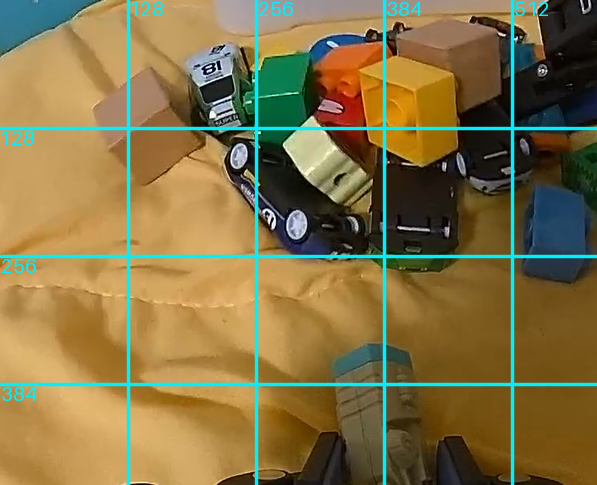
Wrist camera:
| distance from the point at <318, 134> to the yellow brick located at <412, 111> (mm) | 33 |
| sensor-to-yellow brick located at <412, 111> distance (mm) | 199 |
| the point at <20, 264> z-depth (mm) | 205 |
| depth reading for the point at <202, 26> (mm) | 305 |
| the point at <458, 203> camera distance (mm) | 203 |
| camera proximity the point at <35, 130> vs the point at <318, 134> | point at <318, 134> |
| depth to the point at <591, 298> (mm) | 187 |
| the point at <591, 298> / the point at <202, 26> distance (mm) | 235 |
